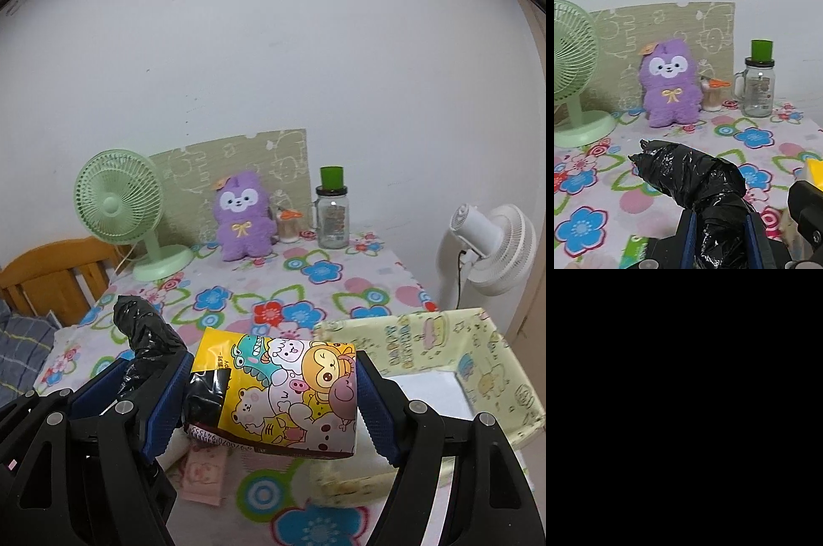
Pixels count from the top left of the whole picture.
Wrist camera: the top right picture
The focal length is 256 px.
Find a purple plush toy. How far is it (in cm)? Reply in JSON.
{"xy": [670, 86], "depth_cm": 56.1}
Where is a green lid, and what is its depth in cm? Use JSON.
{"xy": [762, 50], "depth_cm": 55.3}
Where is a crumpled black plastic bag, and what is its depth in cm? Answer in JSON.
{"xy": [703, 190], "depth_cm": 12.5}
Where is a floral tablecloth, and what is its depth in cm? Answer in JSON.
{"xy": [579, 194], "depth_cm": 37.4}
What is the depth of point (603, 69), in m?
0.61
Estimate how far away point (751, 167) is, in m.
0.44
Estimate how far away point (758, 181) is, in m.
0.41
